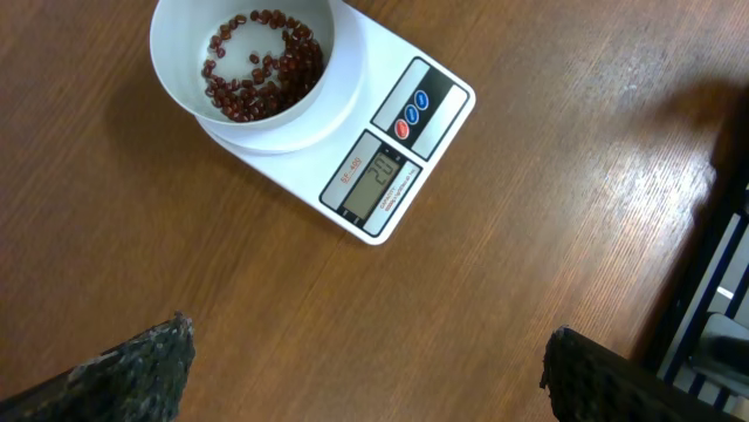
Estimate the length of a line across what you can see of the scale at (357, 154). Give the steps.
Physical span: about 15.2 cm
Edges: (285, 189), (390, 32)
Apparent span = sqrt((390 - 285)^2 + (189 - 32)^2) = 189 px
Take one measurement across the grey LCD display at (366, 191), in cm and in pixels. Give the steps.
Physical span: about 5.2 cm
Edges: (352, 212), (390, 158)
Apparent span = sqrt((390 - 352)^2 + (212 - 158)^2) = 66 px
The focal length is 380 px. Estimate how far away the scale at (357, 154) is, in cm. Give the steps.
Distance = focal length * physical span / apparent span = 380 * 15.2 / 189 = 30.6 cm
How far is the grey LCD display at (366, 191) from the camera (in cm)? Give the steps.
Distance = focal length * physical span / apparent span = 380 * 5.2 / 66 = 29.9 cm
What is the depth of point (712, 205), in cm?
31.7
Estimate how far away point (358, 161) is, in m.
0.297
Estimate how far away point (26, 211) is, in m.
0.314
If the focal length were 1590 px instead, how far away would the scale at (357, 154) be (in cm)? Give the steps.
Distance = focal length * physical span / apparent span = 1590 * 15.2 / 189 = 127.9 cm
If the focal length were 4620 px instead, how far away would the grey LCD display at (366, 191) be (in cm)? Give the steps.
Distance = focal length * physical span / apparent span = 4620 * 5.2 / 66 = 364.0 cm
